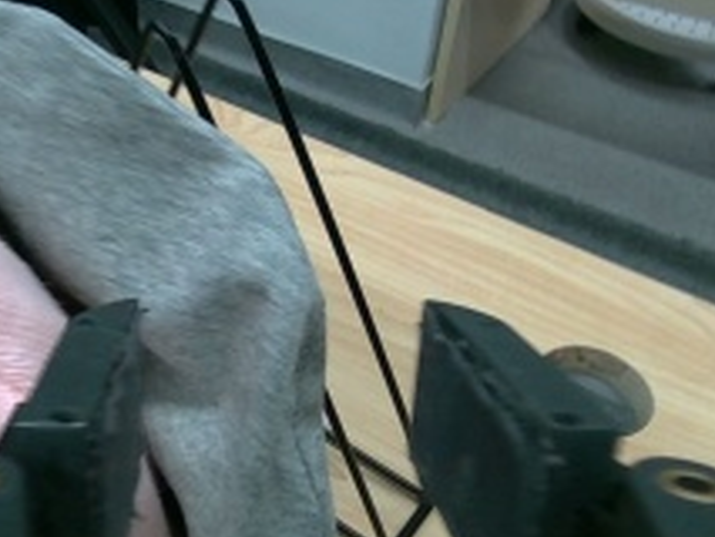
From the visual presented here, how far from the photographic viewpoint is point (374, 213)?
413mm

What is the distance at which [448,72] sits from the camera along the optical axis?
147.6 cm

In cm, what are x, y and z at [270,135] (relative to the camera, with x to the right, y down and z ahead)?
(-5.6, -8.2, 45.7)

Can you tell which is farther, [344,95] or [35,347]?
[344,95]

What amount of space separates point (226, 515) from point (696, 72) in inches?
71.72

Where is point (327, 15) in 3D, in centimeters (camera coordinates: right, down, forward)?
(-6.8, -50.5, 150.3)

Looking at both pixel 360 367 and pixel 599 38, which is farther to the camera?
pixel 599 38

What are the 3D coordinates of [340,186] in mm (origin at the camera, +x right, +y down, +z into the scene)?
(-12, -47, 428)

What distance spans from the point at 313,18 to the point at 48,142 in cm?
147.8

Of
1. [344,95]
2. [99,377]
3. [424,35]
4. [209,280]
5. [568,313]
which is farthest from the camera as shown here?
[344,95]

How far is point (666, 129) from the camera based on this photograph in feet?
5.151

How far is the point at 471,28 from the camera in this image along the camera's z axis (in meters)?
1.485

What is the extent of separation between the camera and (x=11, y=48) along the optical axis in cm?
12.3

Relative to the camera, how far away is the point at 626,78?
1.699 metres

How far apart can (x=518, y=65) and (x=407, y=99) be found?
0.332 m

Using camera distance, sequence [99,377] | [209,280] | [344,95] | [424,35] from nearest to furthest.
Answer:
[99,377]
[209,280]
[424,35]
[344,95]

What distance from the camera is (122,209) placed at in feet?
0.403

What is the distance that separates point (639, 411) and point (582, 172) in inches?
46.24

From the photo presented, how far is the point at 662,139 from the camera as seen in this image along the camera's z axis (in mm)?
1544

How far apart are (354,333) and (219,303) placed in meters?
0.233

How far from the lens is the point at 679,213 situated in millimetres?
1386

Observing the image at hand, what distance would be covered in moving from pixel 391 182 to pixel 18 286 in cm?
33.0
